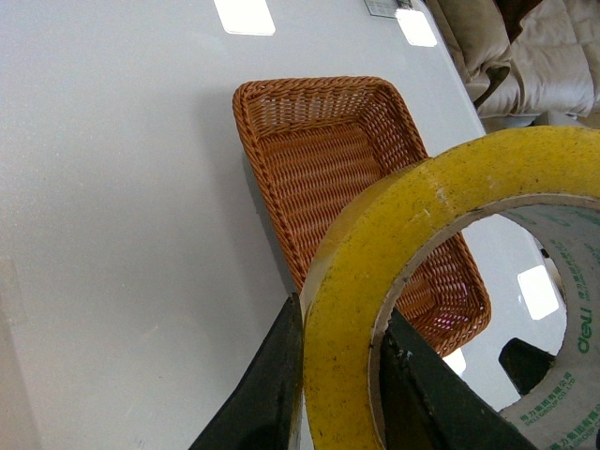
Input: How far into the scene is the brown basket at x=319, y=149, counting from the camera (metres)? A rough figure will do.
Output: 0.46
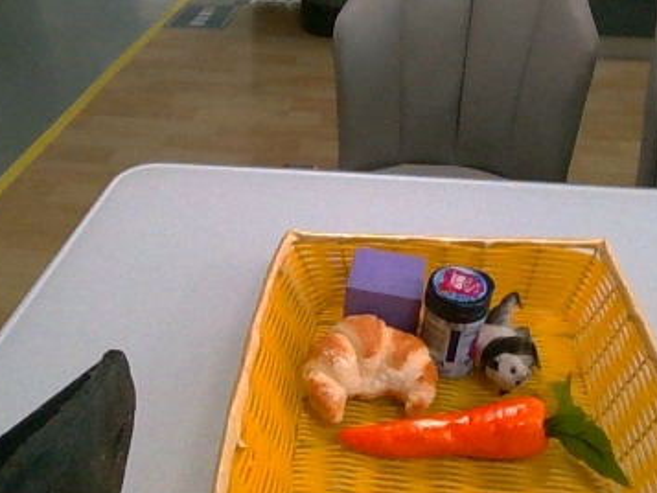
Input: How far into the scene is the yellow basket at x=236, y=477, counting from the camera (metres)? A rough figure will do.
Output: 0.41
